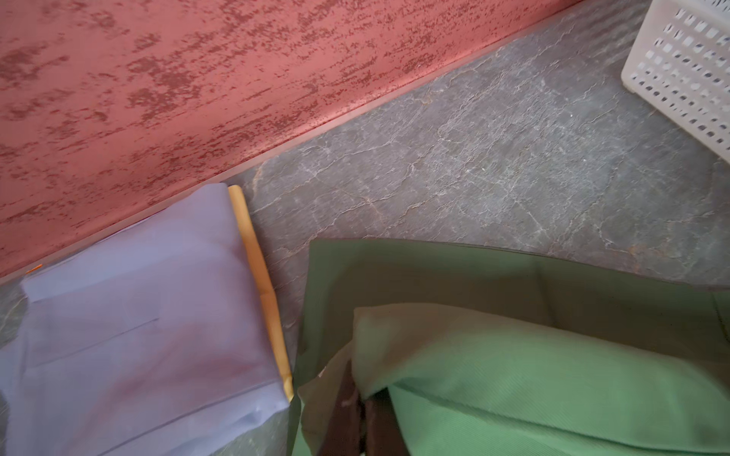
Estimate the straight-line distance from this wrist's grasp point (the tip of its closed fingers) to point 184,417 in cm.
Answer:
16.4

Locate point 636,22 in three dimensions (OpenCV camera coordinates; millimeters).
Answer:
(383, -266, 359)

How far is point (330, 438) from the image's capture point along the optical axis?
6.2cm

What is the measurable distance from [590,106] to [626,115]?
0.124 ft

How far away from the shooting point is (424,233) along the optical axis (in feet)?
0.93

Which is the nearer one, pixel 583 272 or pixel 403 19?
pixel 583 272

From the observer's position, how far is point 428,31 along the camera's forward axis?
33.8 cm

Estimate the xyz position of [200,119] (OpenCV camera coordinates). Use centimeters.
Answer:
(-18.9, -11.7, 30.2)

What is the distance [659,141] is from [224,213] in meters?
0.49

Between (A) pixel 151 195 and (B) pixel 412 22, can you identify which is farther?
(A) pixel 151 195

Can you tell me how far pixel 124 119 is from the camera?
0.27 metres

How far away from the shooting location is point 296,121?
1.194 ft

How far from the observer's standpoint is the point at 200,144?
32.9cm

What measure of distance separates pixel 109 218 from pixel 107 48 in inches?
9.07

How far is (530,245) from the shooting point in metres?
0.27

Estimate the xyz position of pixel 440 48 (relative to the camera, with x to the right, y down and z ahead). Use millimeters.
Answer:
(113, -240, 372)

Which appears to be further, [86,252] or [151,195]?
[151,195]

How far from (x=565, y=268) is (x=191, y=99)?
1.379 ft

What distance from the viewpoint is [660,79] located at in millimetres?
279

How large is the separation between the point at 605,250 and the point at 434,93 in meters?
0.26

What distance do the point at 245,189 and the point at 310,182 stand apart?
0.09m

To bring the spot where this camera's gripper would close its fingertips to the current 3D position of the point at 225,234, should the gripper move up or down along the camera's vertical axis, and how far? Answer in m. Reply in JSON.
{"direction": "up", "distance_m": 0.043}

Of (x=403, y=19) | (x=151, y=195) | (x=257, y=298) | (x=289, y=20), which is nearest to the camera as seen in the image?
(x=257, y=298)

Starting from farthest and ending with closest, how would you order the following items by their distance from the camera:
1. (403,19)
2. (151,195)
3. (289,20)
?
(151,195)
(403,19)
(289,20)

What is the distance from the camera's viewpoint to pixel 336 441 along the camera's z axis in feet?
0.20

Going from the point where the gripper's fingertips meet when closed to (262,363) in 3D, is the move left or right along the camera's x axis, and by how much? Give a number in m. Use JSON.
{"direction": "left", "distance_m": 0.076}

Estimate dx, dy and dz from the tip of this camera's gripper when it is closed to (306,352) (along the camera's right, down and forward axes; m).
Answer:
(-0.054, 0.064, 0.156)
